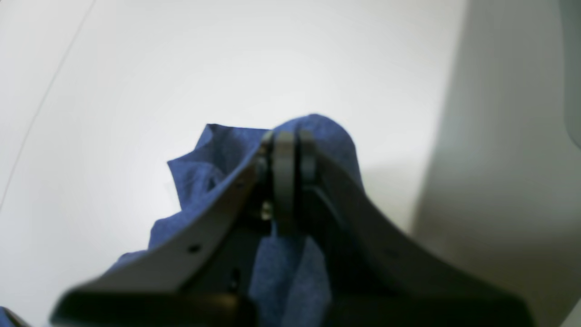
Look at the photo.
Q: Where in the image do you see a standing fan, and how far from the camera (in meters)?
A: no standing fan in view
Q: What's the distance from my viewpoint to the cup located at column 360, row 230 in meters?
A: no cup in view
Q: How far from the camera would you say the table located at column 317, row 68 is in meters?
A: 0.267 m
